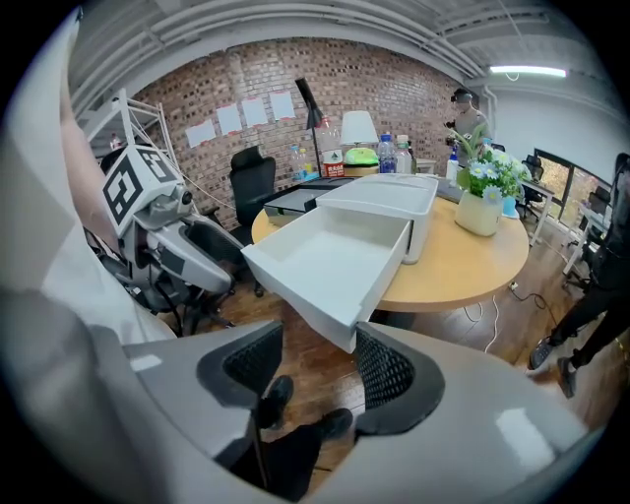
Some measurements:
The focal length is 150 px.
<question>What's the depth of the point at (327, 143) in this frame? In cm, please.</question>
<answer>52.5 cm</answer>
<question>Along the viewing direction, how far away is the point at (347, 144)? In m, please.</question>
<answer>0.656 m</answer>
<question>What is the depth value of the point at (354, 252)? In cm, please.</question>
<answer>18.2 cm</answer>
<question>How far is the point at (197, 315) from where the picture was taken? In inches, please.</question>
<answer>35.6 in</answer>
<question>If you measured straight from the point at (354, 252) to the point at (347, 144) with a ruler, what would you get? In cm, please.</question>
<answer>73.1 cm</answer>
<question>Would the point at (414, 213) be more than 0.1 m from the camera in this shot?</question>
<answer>yes</answer>
